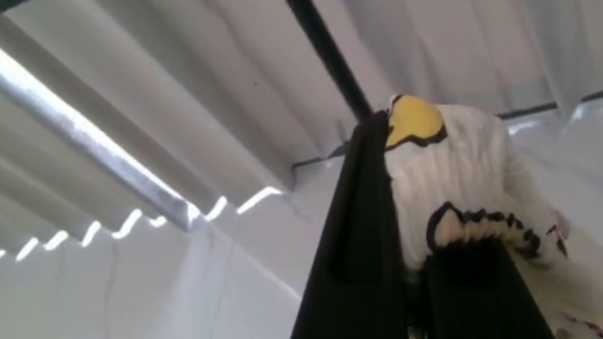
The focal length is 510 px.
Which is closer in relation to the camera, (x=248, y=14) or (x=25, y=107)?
(x=248, y=14)

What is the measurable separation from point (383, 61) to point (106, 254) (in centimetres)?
131.0

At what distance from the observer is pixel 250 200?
179.0cm

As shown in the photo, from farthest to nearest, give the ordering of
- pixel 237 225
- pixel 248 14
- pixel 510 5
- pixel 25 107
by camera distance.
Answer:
pixel 237 225 > pixel 25 107 > pixel 248 14 > pixel 510 5

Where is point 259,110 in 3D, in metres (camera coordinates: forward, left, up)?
(1.609, 0.128, 0.188)

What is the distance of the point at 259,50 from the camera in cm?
143.1

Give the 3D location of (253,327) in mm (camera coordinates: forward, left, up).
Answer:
(1501, 134, -458)

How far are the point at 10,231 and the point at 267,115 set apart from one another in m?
1.283

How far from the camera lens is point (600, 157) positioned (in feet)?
4.111

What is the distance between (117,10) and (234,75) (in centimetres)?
36.8

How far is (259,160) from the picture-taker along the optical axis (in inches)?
64.94

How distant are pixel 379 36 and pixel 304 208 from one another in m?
0.628

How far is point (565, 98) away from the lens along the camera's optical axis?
4.305 feet

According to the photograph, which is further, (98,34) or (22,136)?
(22,136)

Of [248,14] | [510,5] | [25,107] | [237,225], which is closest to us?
[510,5]

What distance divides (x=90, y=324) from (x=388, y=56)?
136.4 cm

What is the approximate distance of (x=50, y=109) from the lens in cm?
157.9

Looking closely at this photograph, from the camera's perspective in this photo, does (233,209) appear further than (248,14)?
Yes

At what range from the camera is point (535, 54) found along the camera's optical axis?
1283 mm

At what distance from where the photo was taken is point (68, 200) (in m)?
1.925

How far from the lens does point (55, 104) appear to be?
1576 millimetres

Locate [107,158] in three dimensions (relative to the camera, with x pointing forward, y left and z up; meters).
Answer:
(1.714, 0.631, 0.038)

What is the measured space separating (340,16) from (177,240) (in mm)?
1032
